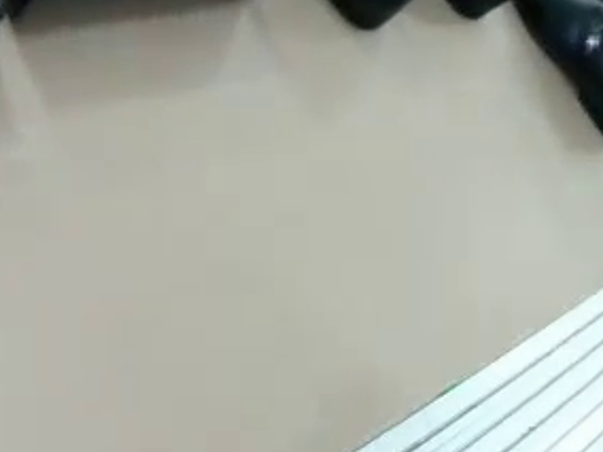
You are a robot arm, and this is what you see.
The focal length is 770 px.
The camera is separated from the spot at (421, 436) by 29 in.
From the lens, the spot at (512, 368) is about 33 in away.
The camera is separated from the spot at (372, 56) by 28 in.
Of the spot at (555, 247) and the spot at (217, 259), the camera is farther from the spot at (555, 247).
